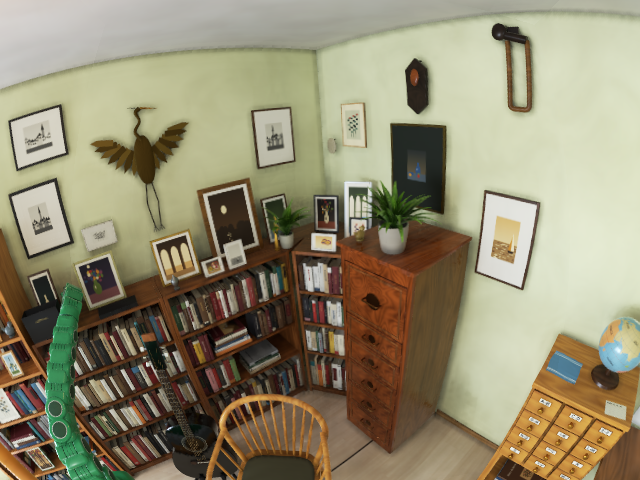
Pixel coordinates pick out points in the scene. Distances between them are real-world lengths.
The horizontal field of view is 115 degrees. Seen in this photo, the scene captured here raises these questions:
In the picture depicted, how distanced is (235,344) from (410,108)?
1705 mm

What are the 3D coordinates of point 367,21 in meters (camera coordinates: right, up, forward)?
(0.231, 1.063, 1.283)

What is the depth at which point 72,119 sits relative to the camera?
3.882ft

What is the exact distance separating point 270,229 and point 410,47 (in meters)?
1.352

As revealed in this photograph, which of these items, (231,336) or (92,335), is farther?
(231,336)

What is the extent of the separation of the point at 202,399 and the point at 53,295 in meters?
1.111

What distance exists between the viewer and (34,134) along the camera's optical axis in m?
1.061

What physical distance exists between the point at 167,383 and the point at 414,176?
168.7cm

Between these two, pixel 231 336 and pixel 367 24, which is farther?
pixel 231 336

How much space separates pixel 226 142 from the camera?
1.769 meters

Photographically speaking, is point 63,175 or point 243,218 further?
point 243,218

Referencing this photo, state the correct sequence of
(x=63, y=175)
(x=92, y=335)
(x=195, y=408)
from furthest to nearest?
(x=195, y=408), (x=92, y=335), (x=63, y=175)

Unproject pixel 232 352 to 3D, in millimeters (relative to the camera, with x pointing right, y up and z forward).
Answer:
(-541, -696, 1832)

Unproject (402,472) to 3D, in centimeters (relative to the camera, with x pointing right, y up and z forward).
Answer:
(53.0, -149.4, 161.5)

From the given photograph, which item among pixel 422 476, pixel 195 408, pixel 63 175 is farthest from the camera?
pixel 195 408

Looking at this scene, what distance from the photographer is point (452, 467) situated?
5.174 ft

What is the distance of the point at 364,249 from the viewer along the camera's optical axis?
56.16 inches

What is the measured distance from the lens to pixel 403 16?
1.182m

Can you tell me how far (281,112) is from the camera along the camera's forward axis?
1917mm

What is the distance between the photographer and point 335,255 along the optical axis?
180.4cm

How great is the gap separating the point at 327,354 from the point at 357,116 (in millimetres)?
1603

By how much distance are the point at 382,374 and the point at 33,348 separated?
1.833m

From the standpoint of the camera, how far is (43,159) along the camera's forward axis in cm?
112.9
